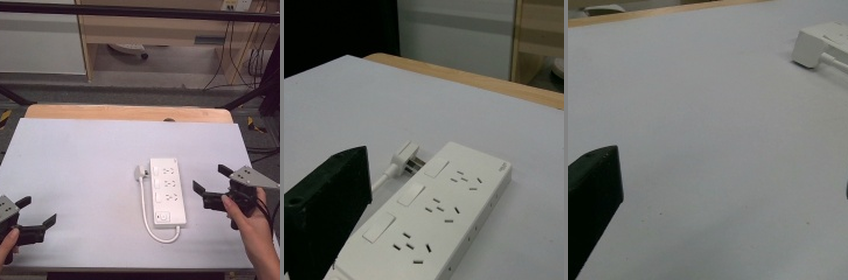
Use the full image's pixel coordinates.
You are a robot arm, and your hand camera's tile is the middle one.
I want to know how far the spot at 342,264 is from the camera. Use cm. Round it.
=> 21 centimeters
Work out how far the strip at 436,215 is from the camera's viewpoint. Use cm. Round it.
=> 23 centimeters
Give me the range from the camera to the spot at 443,83. Use cm. Round it.
=> 51 centimeters
Which is further into the scene, the spot at 561,196 or the spot at 374,159?
=> the spot at 374,159
